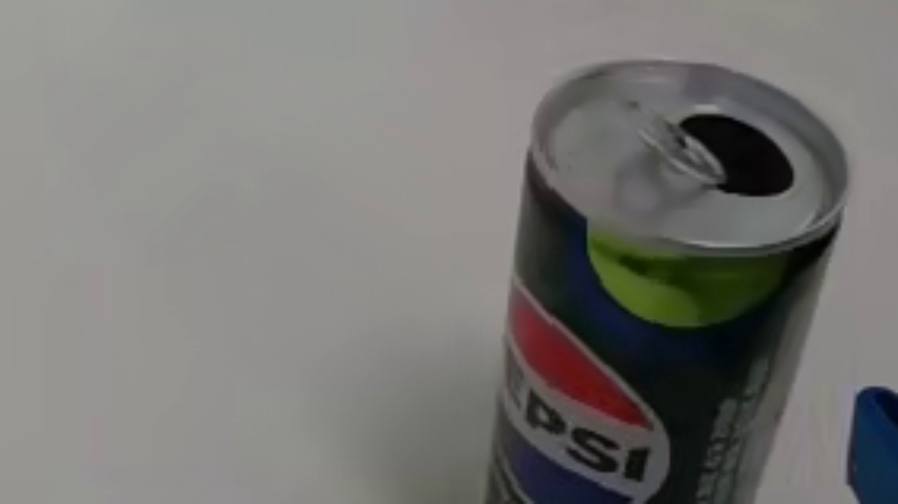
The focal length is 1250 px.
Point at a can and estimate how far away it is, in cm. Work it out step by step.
Position in the image: (667, 280)
Endpoints: (508, 328), (793, 372)
Span in the image = √((793 − 508)² + (372 − 328)²) = 288 px
Physical span ≈ 4.8 cm
Distance = focal length × physical span / span in the image = 1250 × 4.8 / 288 = 20.8 cm
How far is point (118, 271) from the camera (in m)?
0.321
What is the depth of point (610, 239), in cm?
19.1
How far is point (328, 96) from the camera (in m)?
0.394
